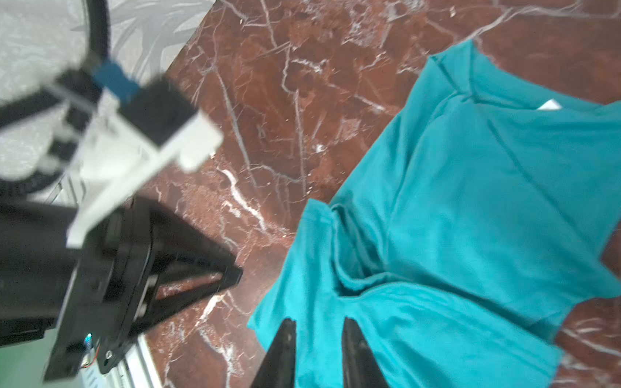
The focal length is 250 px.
Prompt: At what distance from the camera does the small white label at (548, 104) appear?
Response: Along the camera's viewing axis, the small white label at (548, 104) is 20.8 centimeters out.

Prompt: what is distance of point (482, 240) to the camera
Response: In this image, the depth of point (482, 240) is roughly 21.0 centimeters.

Prompt: How far from the camera would you say point (101, 287) is?
Response: Along the camera's viewing axis, point (101, 287) is 12.2 centimeters out.

Prompt: Estimate the distance from the camera to point (498, 348).
Response: In camera coordinates, point (498, 348) has a depth of 18.7 centimeters.

Prompt: Need depth of point (311, 331) from the camera.
Response: In this image, the depth of point (311, 331) is roughly 24.4 centimeters.

Prompt: How far does point (81, 270) lie from the point of view of this shot?
Response: Point (81, 270) has a depth from the camera of 11.5 centimeters.

Prompt: distance camera point (414, 384)
Response: Point (414, 384) sits 20.2 centimeters from the camera.

